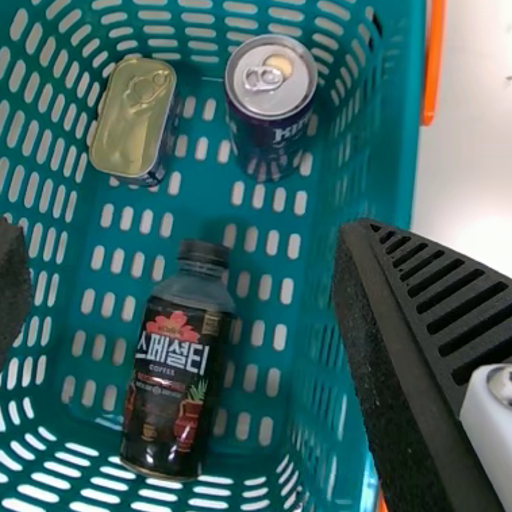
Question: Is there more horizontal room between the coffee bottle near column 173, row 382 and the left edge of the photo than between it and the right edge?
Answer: no

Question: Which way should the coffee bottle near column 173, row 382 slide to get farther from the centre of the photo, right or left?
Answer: left

